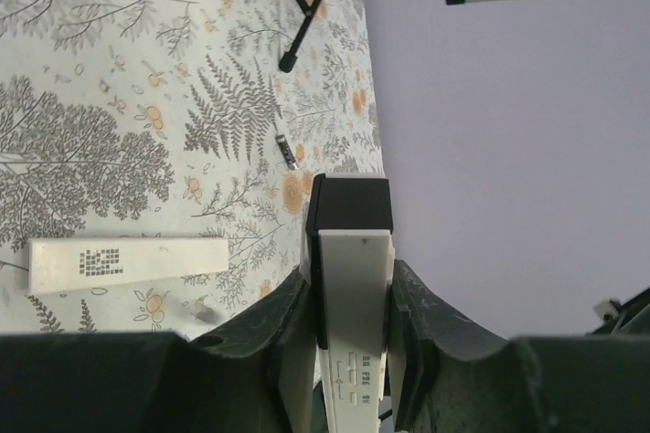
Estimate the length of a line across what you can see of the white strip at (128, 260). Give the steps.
True span: about 2.8 cm
Edges: (127, 238), (129, 282)
Apparent span = sqrt((129 - 127)^2 + (282 - 238)^2) = 44 px
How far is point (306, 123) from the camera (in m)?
0.492
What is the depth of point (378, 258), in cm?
10.4
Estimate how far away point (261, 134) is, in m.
0.399
